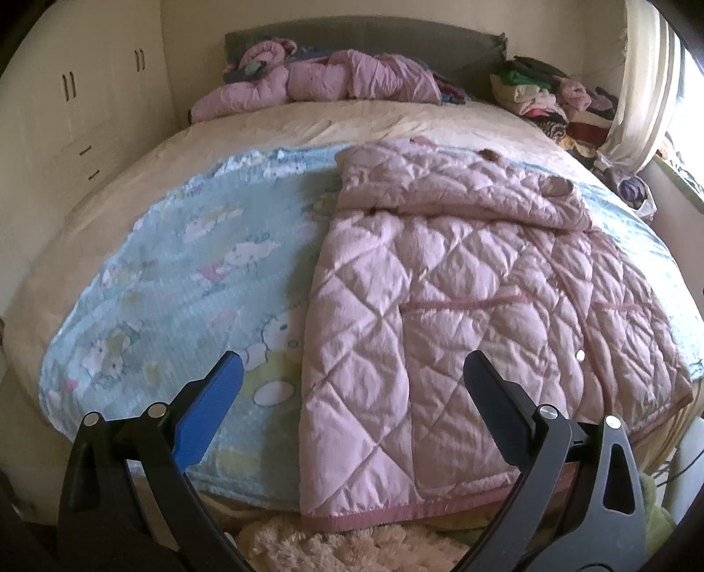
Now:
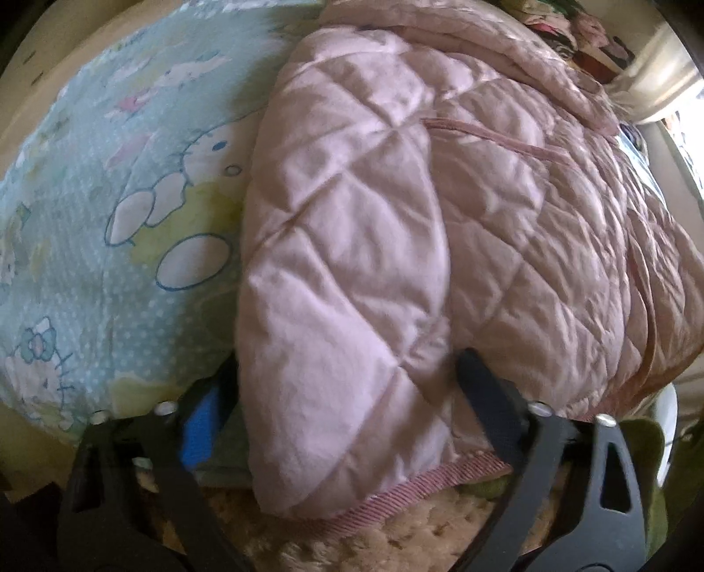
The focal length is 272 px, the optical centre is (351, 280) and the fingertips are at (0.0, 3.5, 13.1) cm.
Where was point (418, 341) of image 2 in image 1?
[390, 433]
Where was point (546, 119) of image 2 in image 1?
[506, 260]
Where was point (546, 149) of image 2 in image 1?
[493, 296]
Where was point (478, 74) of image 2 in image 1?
[450, 241]
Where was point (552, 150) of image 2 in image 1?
[499, 294]
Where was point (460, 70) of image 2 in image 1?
[436, 243]
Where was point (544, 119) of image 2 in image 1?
[504, 261]
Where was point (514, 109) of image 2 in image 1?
[472, 270]
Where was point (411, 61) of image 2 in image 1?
[398, 248]
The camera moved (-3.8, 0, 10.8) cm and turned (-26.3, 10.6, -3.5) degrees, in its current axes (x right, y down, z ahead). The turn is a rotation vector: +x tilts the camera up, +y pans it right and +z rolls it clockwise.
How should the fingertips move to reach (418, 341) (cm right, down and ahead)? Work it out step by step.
Match in image 1: (390, 433)
Lens distortion: noticeable, but triangulation still works here
With the camera's turn undone = (390, 433) rotated by (26.3, -10.6, 3.5) degrees = (332, 294)
Parallax in x = 332 - 418 = -86 px
Pixels from centre = 332 - 351 = -19 px
Depth = (focal length × move right - pixels from centre × move ahead) / parallax = (272 × (-3.8) - (-19) × 10.8) / (-86) = (-1033.6 - (-205.2)) / (-86) = -828.4 / (-86) = 9.6 cm
Right of the camera = (x - centre x) × depth / focal length = (418 - 351) × 9.6 / 272 = 2.4 cm
Down from the camera = (y - centre y) × depth / focal length = (341 - 280) × 9.6 / 272 = 2.2 cm
From the fingertips = (right, down, depth) - fingertips = (2.4, 2.2, 9.6) - (0.0, 3.5, 13.1) = (2.4, -1.3, -3.5) cm
Between the fingers? no
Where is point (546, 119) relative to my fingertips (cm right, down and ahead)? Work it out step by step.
Match in image 1: (506, 260)
Lens distortion: too large to triangulate
Depth ≈ 15.8 cm
Right of the camera ≈ 16.9 cm
Down from the camera ≈ -13.9 cm
From the fingertips = (right, down, depth) - fingertips = (16.9, -13.9, 15.8) - (0.0, 3.5, 13.1) = (16.9, -17.4, 2.7) cm
Between the fingers? no
